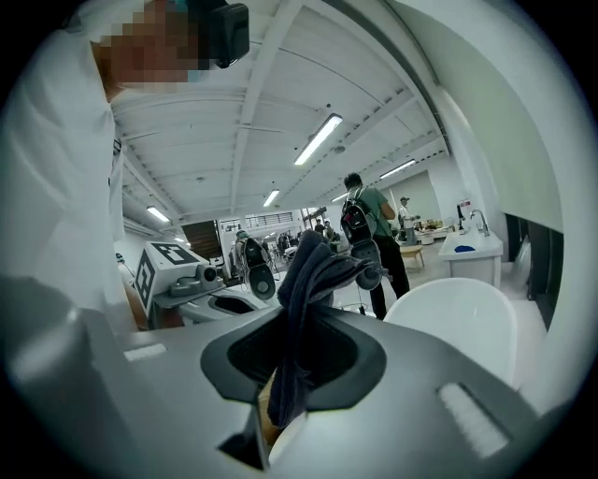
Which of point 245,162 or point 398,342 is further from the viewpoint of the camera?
point 245,162

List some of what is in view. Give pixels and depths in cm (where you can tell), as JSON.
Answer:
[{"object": "backpack", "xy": [369, 224]}, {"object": "cloth", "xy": [309, 282], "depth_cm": 9.9}]

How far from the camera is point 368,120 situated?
1.879m

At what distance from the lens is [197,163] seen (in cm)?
213.3

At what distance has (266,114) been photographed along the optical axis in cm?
159.4

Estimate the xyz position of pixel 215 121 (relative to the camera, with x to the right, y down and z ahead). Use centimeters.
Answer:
(-117.6, -160.1, 147.8)

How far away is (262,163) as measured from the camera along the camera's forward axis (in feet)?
8.917

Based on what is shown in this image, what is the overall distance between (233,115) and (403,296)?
8.808 ft

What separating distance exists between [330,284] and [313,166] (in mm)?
3625

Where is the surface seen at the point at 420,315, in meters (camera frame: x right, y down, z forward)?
(0.744, 0.494, 0.648)

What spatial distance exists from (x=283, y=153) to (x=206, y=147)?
1.429 meters

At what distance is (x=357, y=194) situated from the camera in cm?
129.7

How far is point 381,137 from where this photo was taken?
7.719 feet

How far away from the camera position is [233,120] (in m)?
1.565

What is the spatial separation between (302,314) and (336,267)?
4.4 centimetres

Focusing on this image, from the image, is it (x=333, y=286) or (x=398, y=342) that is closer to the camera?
(x=398, y=342)

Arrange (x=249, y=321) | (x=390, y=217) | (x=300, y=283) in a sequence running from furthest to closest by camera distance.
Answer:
(x=390, y=217), (x=300, y=283), (x=249, y=321)

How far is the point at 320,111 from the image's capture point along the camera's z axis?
5.541 ft
